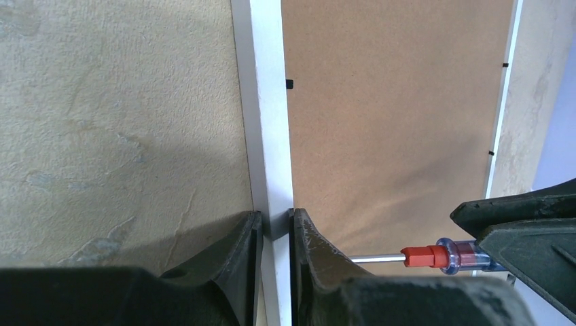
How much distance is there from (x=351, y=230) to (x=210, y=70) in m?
0.144

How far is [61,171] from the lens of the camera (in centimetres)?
9.6

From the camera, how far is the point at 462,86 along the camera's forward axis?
0.934 feet

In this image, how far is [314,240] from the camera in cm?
10.2

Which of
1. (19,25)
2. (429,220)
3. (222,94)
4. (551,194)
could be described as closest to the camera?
(19,25)

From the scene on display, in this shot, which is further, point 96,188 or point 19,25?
point 96,188

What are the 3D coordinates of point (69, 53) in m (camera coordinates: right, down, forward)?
(-0.071, -0.036, 0.091)

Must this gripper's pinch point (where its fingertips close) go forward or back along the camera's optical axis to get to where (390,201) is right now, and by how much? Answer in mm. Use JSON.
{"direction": "forward", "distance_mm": 88}

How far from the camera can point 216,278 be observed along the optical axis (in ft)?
0.217

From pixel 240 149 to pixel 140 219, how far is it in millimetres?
51

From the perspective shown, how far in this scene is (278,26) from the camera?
0.421ft

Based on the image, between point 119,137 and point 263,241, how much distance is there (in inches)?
3.12

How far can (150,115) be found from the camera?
110 millimetres

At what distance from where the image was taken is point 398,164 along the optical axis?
0.232 m

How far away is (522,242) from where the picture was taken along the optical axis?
0.477ft

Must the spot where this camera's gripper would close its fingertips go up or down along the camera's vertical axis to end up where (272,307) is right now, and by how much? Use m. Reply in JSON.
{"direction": "down", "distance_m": 0.056}

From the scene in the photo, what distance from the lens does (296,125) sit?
0.153 meters

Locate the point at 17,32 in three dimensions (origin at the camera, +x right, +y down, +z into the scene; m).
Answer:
(-0.079, -0.038, 0.083)

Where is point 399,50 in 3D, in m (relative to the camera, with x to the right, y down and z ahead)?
(0.074, -0.080, 0.201)

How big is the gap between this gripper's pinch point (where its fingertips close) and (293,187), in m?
0.021

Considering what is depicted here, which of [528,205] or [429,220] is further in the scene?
[429,220]

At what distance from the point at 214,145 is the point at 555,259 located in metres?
0.178

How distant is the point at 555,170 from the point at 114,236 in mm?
800

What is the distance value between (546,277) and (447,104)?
0.168 metres

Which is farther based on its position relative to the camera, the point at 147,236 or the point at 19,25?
the point at 147,236

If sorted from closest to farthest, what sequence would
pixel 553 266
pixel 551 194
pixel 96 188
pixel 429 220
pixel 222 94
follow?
pixel 96 188
pixel 222 94
pixel 553 266
pixel 551 194
pixel 429 220

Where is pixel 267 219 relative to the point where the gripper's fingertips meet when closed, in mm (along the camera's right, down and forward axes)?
(-5, 2, 1)
